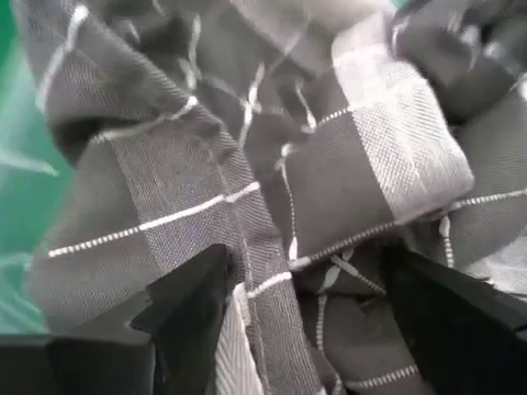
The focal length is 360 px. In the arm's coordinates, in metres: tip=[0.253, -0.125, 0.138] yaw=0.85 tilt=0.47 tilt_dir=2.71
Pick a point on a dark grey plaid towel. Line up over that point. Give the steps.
Dark grey plaid towel: pixel (336, 162)
Going straight down, the gripper lands at: (310, 259)
Offset right in the picture ≈ 0.007 m
Offset up in the picture ≈ 0.028 m
Picture right, in the arm's axes = (cos(yaw), sin(yaw)) = (cos(0.85), sin(0.85)) = (0.660, 0.751)
Picture up, in the arm's axes = (-sin(yaw), cos(yaw)) = (-0.751, 0.660)
Move = offset right × picture right + offset up × picture up = 0.007 × (0.660, 0.751) + 0.028 × (-0.751, 0.660) = (-0.016, 0.024) m
Goal = tip + move = (0.253, -0.125) + (-0.016, 0.024) = (0.237, -0.101) m
Distance to move = √((-0.016)² + 0.024²) = 0.029 m
Lined up to begin with (within 0.02 m)? 0.029 ≥ 0.02, so no
